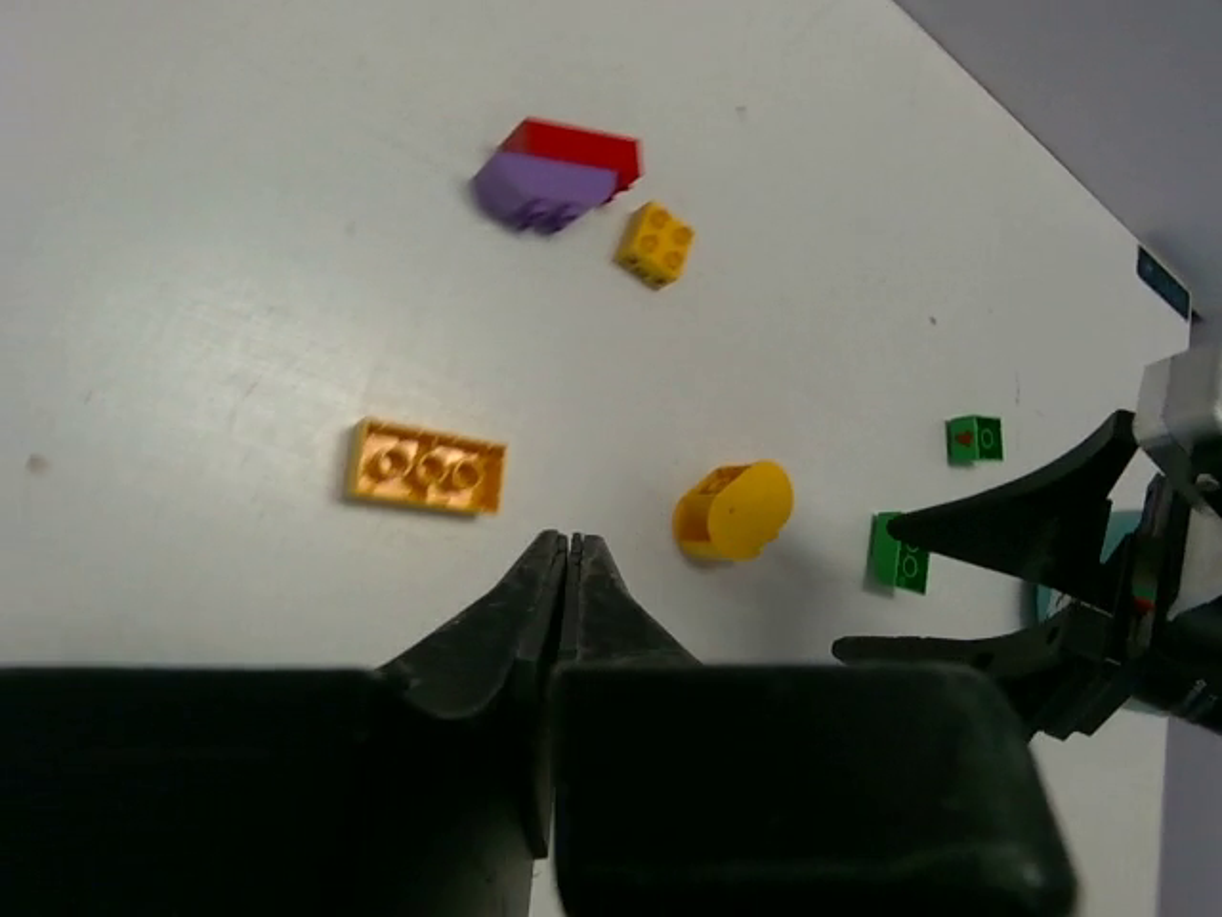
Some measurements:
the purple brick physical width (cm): 3.3
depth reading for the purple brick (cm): 34.4
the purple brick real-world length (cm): 6.0
